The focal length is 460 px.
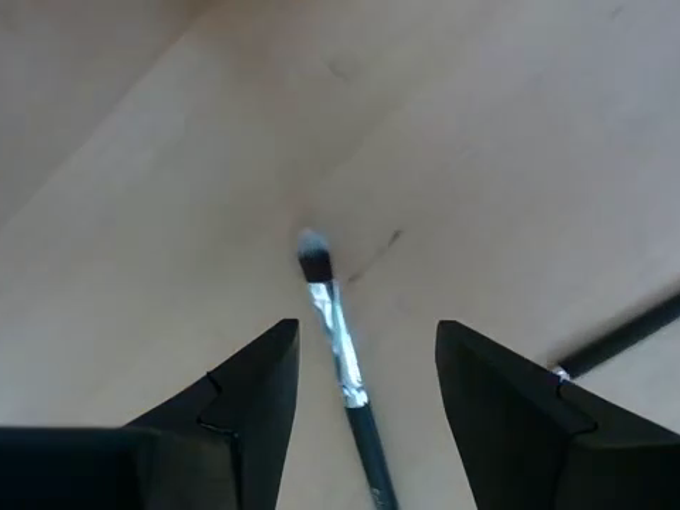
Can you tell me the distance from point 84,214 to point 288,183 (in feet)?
0.173

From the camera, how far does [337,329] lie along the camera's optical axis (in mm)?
132

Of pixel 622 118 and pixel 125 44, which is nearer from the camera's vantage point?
pixel 125 44

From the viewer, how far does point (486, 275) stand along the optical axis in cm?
13.7

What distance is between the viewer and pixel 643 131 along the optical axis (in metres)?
0.132

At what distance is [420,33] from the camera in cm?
11.5

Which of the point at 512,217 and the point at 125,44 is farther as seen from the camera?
the point at 512,217

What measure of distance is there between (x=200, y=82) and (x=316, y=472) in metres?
0.121

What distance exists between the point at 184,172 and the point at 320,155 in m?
0.035

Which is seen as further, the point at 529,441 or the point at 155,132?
the point at 155,132

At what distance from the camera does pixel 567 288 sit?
0.466 feet

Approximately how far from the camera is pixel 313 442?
0.144 m

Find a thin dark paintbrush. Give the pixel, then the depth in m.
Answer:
(337, 347), 0.134 m

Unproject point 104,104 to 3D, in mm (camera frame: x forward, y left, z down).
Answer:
(109, 57, -36)

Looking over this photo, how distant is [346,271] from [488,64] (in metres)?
0.066

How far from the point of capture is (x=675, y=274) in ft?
0.480

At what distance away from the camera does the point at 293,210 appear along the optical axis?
123 mm

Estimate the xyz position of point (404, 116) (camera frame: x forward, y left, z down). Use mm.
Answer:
(120, -17, -36)
